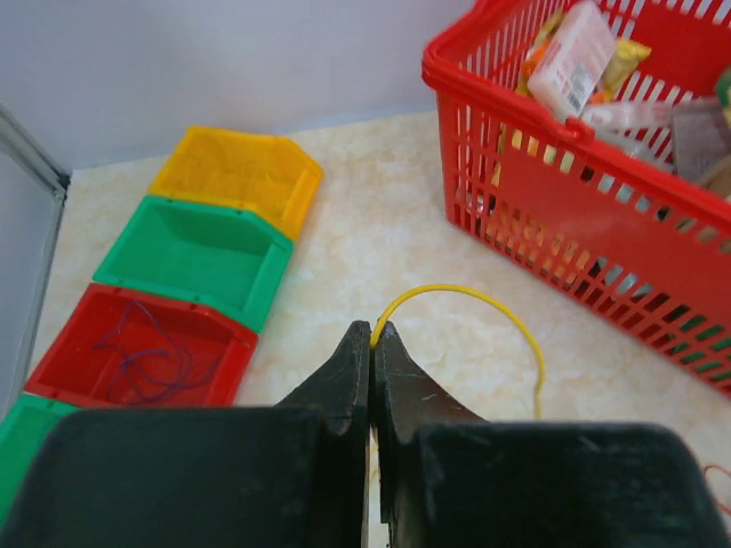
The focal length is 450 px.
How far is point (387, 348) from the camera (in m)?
0.114
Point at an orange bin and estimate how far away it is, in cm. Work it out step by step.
Location: (265, 176)
Edges: (175, 151), (313, 196)
Span in the image = √((313 - 175)² + (196 - 151)²) = 145 px
Actual span ≈ 18.3 cm
Distance from the camera = focal length · actual span / span in the image = 450 · 18.3 / 145 = 56.8 cm
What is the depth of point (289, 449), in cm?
3.3
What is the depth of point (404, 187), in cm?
61.2
